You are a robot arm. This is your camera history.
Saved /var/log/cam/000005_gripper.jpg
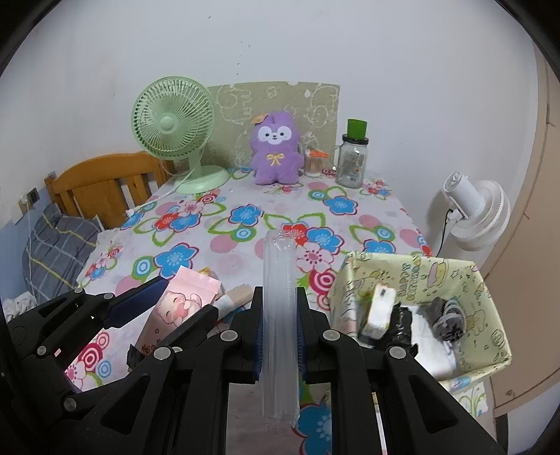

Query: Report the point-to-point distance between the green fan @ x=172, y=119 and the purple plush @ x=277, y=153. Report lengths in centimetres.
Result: The Euclidean distance from the green fan @ x=172, y=119 to the purple plush @ x=277, y=153 measures 27.8 centimeters.
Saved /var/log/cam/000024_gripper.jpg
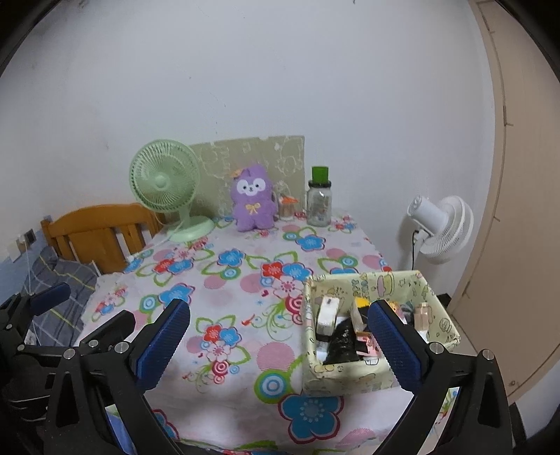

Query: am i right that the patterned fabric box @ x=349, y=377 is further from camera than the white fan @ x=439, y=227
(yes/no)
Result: no
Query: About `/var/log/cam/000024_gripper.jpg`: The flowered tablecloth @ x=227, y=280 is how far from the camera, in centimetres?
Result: The flowered tablecloth @ x=227, y=280 appears at a camera distance of 46.8 centimeters.
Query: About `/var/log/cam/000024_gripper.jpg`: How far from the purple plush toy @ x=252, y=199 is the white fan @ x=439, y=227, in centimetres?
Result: Between the white fan @ x=439, y=227 and the purple plush toy @ x=252, y=199, the distance is 68.7 centimeters.
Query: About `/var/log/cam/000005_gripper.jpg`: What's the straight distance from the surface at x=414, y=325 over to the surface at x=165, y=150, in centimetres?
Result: As the crow flies, the surface at x=414, y=325 to the surface at x=165, y=150 is 59.5 centimeters.
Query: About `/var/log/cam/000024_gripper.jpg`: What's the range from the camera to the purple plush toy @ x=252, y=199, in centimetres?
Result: The purple plush toy @ x=252, y=199 is at a depth of 65.8 centimeters.
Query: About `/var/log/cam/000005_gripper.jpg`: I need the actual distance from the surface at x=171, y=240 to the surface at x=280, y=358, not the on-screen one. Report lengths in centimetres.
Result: The actual distance between the surface at x=171, y=240 and the surface at x=280, y=358 is close to 38.4 centimeters.
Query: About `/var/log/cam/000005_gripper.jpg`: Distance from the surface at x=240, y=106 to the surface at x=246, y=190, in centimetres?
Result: Taking depth into account, the surface at x=246, y=190 and the surface at x=240, y=106 are 28.1 centimeters apart.
